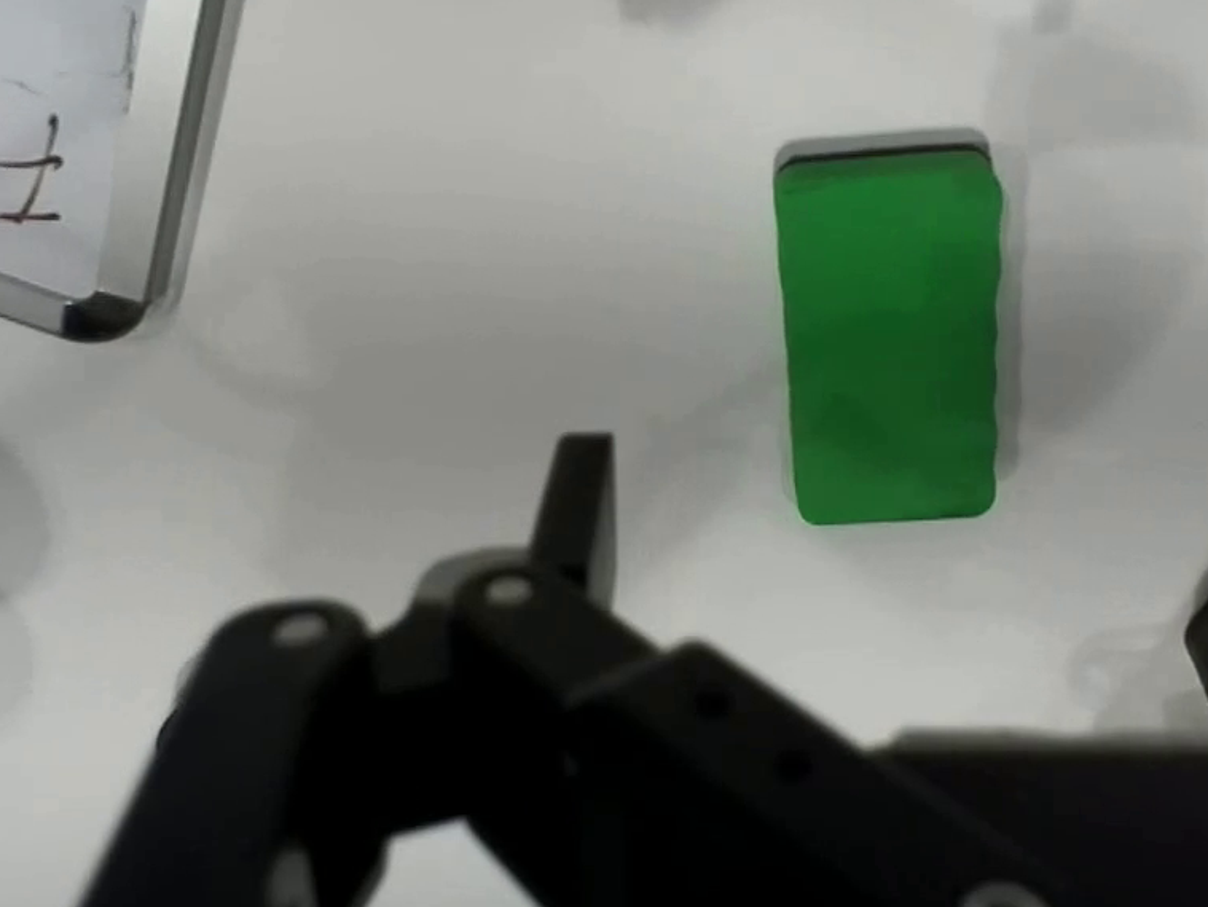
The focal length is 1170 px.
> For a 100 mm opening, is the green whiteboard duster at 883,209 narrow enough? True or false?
true
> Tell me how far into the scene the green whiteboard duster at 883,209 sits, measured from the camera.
28 cm
